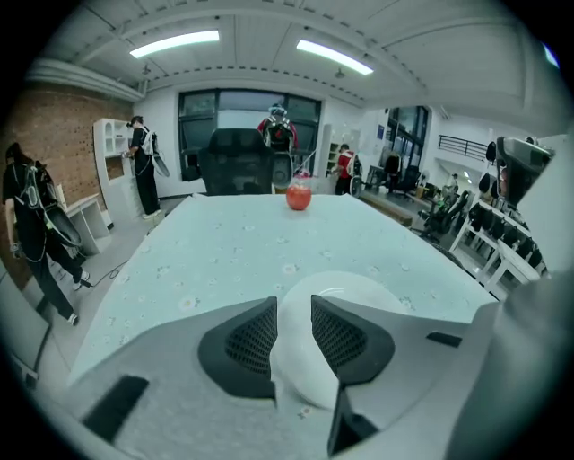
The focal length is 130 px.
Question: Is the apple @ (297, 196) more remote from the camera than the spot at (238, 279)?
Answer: Yes

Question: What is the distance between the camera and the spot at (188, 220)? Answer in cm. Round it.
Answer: The depth is 30 cm.

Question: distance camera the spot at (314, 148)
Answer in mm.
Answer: About 3440 mm from the camera.

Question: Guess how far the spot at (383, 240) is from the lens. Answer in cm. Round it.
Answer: Around 31 cm.

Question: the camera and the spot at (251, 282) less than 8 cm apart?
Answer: No

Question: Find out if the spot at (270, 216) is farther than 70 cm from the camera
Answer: No

